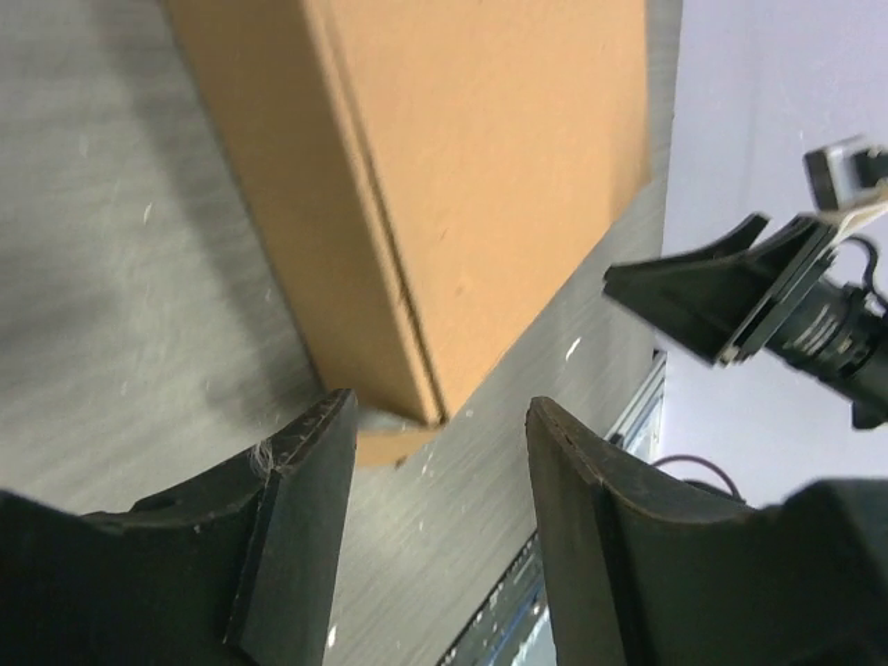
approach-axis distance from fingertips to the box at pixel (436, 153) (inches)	3.0
